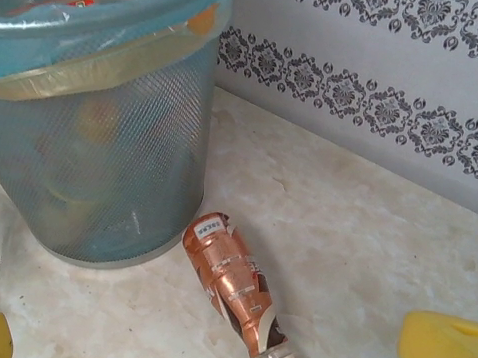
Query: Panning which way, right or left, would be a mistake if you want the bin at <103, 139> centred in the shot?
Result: right
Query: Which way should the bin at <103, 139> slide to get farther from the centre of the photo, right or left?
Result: left
